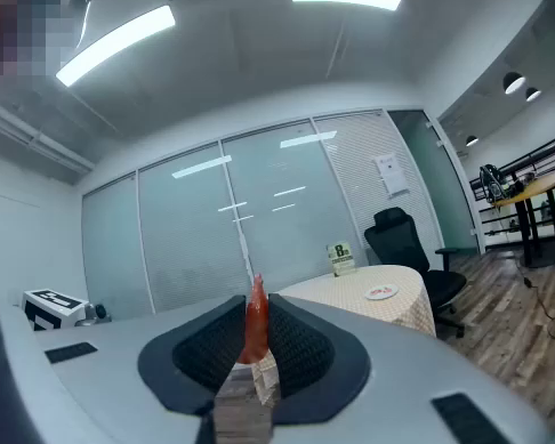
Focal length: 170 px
more distant of the small sign @ (x=343, y=259) / the plate @ (x=383, y=291)	The small sign
depth to the spot at pixel (x=131, y=163)	1.6 m
distance from camera to the spot at pixel (x=340, y=269)	1.3 m
dist the small sign @ (x=343, y=259) to the plate @ (x=383, y=291)	0.5 m
